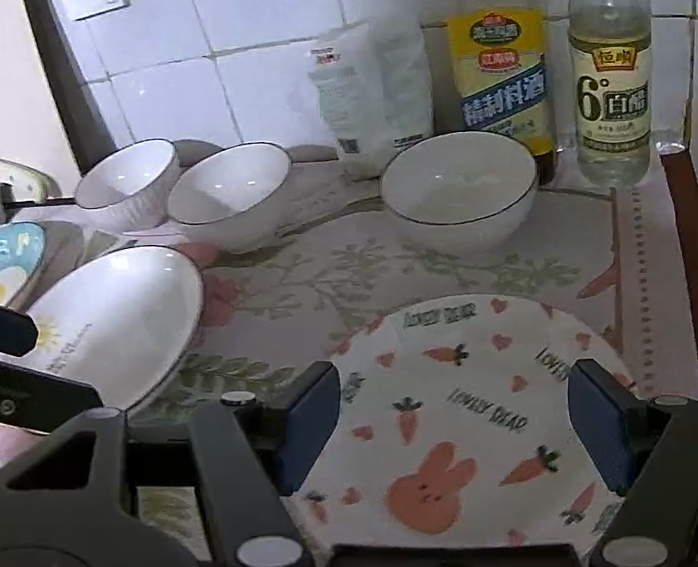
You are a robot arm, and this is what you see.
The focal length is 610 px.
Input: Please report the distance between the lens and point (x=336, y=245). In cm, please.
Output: 50.1 cm.
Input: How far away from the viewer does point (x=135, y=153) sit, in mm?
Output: 613 mm.
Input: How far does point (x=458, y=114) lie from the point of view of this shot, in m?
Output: 0.522 m.
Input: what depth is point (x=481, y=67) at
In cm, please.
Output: 43.1 cm.
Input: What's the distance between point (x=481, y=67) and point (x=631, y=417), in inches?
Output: 15.2 in.
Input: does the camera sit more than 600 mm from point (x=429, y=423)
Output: No.
